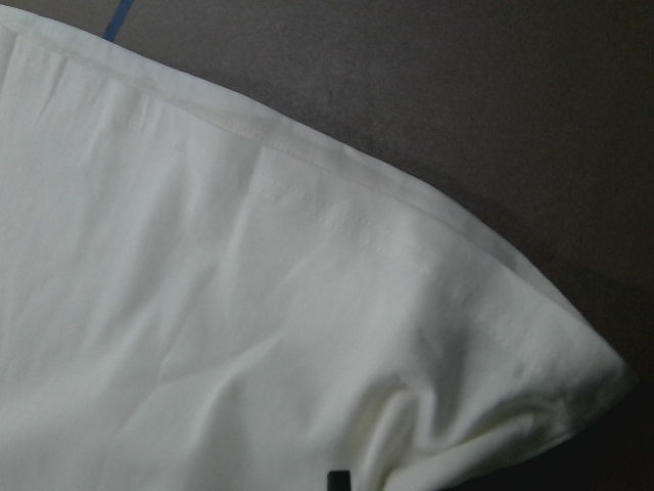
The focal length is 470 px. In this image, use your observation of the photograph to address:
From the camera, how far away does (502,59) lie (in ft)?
0.563

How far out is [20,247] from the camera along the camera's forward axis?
0.266 metres

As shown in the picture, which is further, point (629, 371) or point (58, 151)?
point (58, 151)

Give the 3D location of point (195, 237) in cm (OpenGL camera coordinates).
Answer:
(-6.0, 0.3, -21.4)

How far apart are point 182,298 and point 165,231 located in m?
0.034

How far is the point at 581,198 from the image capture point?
0.152 metres

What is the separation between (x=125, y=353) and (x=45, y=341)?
58 mm

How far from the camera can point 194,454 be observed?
194 mm

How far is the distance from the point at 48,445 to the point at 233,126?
17.5 cm

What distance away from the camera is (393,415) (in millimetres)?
157

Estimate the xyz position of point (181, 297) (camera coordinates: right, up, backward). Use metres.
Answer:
(-0.066, -0.024, -0.212)

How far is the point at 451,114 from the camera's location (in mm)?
176

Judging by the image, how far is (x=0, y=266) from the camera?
0.270 m

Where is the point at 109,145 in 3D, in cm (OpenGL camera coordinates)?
(-11.6, 5.2, -25.0)

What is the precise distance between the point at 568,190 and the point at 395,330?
0.073 meters

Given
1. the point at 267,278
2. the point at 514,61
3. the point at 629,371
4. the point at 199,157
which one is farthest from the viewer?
the point at 199,157

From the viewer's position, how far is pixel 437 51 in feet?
0.600

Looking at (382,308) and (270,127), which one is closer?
(382,308)

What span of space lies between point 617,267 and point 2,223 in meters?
0.310

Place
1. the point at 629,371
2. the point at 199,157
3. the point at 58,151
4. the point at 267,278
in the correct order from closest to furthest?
1. the point at 629,371
2. the point at 267,278
3. the point at 199,157
4. the point at 58,151

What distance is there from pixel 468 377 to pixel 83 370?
180 millimetres

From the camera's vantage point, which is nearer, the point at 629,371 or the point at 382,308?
the point at 629,371

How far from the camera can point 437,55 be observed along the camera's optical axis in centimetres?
18.2
